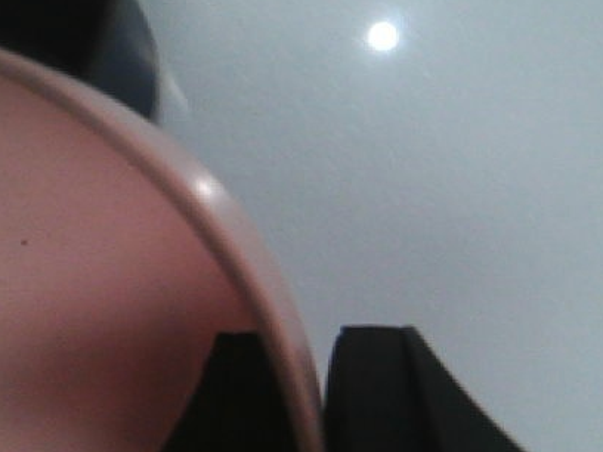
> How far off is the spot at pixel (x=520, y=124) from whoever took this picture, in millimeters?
Roughly 310 millimeters from the viewpoint.
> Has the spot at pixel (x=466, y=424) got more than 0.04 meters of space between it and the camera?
Yes.
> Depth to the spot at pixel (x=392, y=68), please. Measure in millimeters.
It's 320 millimeters away.
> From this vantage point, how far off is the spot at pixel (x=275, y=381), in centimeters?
Looks like 10.1 centimeters.
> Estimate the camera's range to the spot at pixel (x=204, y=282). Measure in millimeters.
Roughly 141 millimeters from the viewpoint.
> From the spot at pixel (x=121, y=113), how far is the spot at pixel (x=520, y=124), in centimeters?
Straight line: 22.0 centimeters.
